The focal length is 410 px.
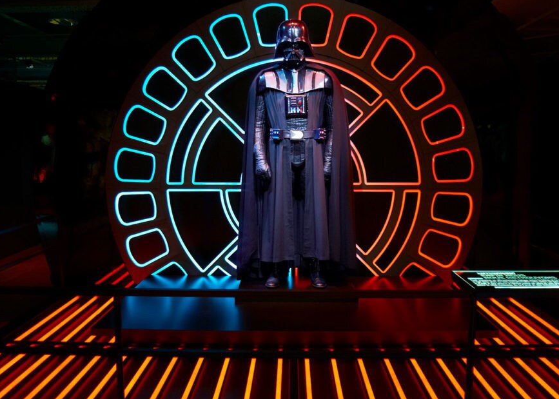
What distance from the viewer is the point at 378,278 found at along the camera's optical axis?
13.0ft

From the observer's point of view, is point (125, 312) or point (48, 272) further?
point (48, 272)

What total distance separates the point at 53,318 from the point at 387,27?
13.4ft

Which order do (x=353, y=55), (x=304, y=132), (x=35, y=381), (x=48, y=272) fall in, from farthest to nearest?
(x=48, y=272), (x=353, y=55), (x=304, y=132), (x=35, y=381)

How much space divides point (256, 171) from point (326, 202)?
24.5 inches

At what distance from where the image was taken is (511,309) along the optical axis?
3713 mm

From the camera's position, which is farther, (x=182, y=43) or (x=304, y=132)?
(x=182, y=43)

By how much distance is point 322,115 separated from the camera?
10.9 ft

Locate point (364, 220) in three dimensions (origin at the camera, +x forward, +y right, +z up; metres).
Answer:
(4.30, 0.89, -0.22)

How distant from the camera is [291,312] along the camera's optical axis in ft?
10.5

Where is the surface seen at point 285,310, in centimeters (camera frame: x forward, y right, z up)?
(325, 5, -87)

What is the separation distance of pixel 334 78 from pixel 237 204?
5.46ft

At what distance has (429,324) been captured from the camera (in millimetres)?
3044

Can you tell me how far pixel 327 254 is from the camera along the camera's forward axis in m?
3.28

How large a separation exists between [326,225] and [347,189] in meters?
0.35

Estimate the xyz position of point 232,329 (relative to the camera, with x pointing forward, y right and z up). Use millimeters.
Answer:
(2976, -336, -930)

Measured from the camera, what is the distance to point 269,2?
405 cm

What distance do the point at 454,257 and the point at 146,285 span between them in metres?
3.04

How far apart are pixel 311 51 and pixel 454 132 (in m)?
1.78

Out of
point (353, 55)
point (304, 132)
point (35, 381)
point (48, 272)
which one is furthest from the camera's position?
point (48, 272)

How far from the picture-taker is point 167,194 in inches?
169

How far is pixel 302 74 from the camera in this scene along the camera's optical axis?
10.8ft

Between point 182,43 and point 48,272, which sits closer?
point 182,43
